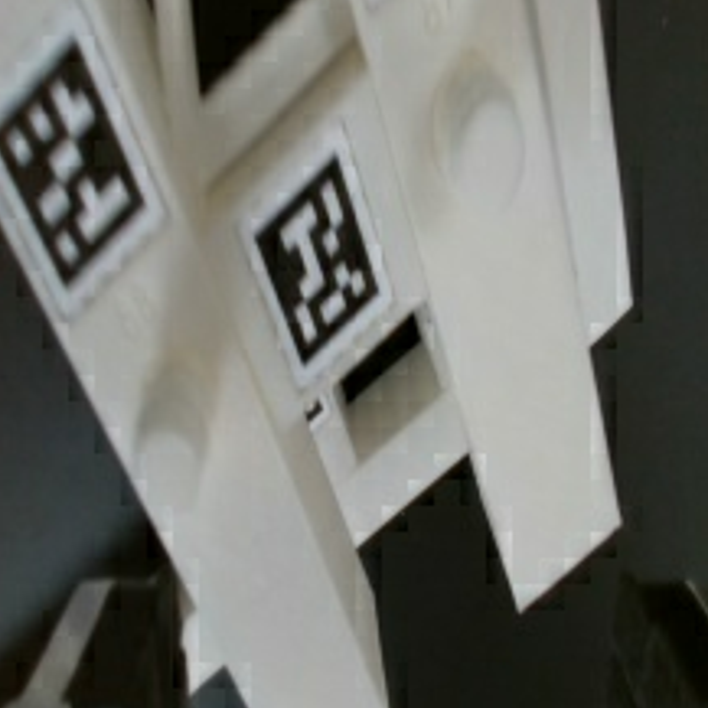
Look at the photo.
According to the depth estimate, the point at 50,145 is 9.6 centimetres from the camera.
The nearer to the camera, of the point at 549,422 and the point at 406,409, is the point at 549,422.
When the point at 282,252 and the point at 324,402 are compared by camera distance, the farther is the point at 324,402.
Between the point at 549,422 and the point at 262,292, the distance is 7.1 centimetres.
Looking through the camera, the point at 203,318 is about 10.6 centimetres away.
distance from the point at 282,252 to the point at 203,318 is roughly 1.8 centimetres
